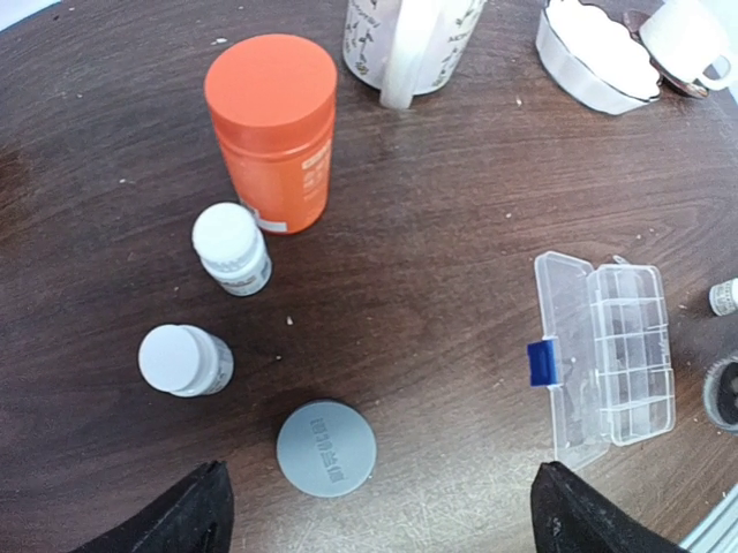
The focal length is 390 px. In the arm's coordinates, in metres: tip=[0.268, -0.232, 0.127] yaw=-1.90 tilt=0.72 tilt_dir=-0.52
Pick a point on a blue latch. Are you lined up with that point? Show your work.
Blue latch: pixel (544, 375)
Spot straight below the gripper: (351, 445)
Offset right in the picture ≈ 0.104 m
Offset up in the picture ≈ 0.035 m
Picture right, in the arm's axes = (cos(yaw), sin(yaw)) = (cos(-1.90), sin(-1.90)) = (-0.323, -0.946)
Picture up, in the arm's axes = (-sin(yaw), cos(yaw)) = (0.946, -0.323)
Move = offset right × picture right + offset up × picture up = 0.104 × (-0.323, -0.946) + 0.035 × (0.946, -0.323) = (0.000, -0.110) m
New position = tip + move = (0.268, -0.232) + (0.000, -0.110) = (0.268, -0.342) m
Distance to move = √(0.000² + (-0.110)²) = 0.110 m
Lined up (within 0.02 m)? 0.110 ≥ 0.02, so no
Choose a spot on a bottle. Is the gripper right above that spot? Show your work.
Bottle: pixel (186, 362)
Spot straight below the gripper: (351, 445)
Offset right in the picture ≈ -0.073 m
Offset up in the picture ≈ 0.035 m
Picture right, in the arm's axes = (cos(yaw), sin(yaw)) = (cos(-1.90), sin(-1.90)) = (-0.323, -0.946)
Picture up, in the arm's axes = (-sin(yaw), cos(yaw)) = (0.946, -0.323)
Move = offset right × picture right + offset up × picture up = -0.073 × (-0.323, -0.946) + 0.035 × (0.946, -0.323) = (0.057, 0.058) m
New position = tip + move = (0.268, -0.232) + (0.057, 0.058) = (0.325, -0.174) m
Distance to move = √(0.057² + 0.058²) = 0.081 m
Lined up (within 0.02 m)? 0.081 ≥ 0.02, so no
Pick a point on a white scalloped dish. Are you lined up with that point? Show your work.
White scalloped dish: pixel (590, 54)
Spot straight below the gripper: (351, 445)
Offset right in the picture ≈ 0.197 m
Offset up in the picture ≈ 0.297 m
Picture right, in the arm's axes = (cos(yaw), sin(yaw)) = (cos(-1.90), sin(-1.90)) = (-0.323, -0.946)
Picture up, in the arm's axes = (-sin(yaw), cos(yaw)) = (0.946, -0.323)
Move = offset right × picture right + offset up × picture up = 0.197 × (-0.323, -0.946) + 0.297 × (0.946, -0.323) = (0.217, -0.282) m
New position = tip + move = (0.268, -0.232) + (0.217, -0.282) = (0.485, -0.514) m
Distance to move = √(0.217² + (-0.282)²) = 0.356 m
Lined up (within 0.02 m)? 0.356 ≥ 0.02, so no
